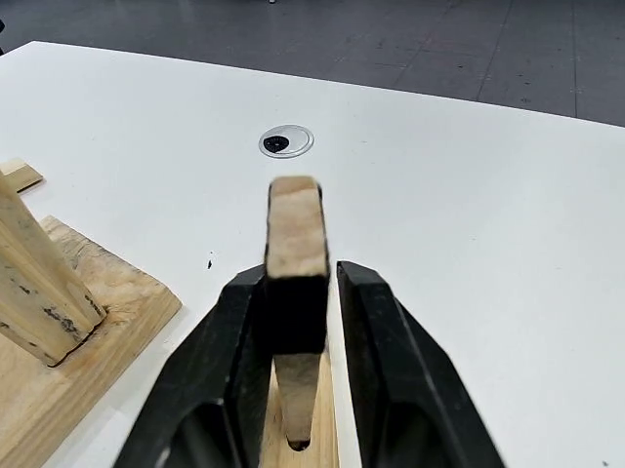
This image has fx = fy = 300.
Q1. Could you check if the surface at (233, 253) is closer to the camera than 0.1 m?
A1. No.

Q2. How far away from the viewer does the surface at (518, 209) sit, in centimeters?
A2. The camera is 23.7 cm from the surface at (518, 209).

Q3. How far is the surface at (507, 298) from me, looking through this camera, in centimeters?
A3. I'd say 19.4 cm.

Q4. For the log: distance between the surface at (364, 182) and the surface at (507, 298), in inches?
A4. Approximately 5.6 in.

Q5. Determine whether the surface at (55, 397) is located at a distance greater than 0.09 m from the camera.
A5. Yes.

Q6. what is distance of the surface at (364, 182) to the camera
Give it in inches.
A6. Depth: 10.6 in.

